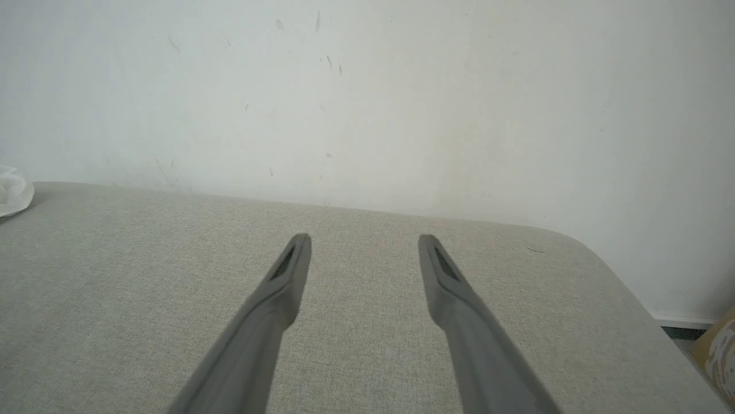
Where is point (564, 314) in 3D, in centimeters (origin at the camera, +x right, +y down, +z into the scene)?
(20.8, 11.2, 28.6)

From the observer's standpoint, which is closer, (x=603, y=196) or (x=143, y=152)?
(x=603, y=196)

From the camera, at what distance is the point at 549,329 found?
0.267 m

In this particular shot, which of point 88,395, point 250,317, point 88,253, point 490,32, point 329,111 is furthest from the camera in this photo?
point 329,111

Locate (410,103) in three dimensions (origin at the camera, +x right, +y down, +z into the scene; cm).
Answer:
(7.9, -17.2, 47.5)

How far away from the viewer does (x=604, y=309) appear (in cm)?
30.1

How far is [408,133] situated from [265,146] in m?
0.282

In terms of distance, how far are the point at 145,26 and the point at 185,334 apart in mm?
536

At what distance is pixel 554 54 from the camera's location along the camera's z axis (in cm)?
40.6

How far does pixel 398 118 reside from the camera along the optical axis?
492 millimetres

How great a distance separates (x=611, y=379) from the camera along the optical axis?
0.230m

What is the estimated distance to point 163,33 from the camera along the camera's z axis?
1.569ft

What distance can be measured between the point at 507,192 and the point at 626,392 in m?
0.363

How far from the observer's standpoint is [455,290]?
8.1 cm

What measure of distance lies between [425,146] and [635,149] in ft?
1.155

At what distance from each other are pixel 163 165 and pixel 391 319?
2.057 feet

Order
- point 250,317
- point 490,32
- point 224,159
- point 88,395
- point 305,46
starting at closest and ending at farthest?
1. point 250,317
2. point 88,395
3. point 490,32
4. point 305,46
5. point 224,159

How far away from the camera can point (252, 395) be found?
0.062 metres

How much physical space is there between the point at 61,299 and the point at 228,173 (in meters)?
0.383

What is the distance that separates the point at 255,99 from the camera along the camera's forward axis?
514 mm

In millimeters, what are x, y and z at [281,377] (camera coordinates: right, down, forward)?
(-62, 129, 212)

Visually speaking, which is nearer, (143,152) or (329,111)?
(329,111)

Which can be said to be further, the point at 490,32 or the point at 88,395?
the point at 490,32
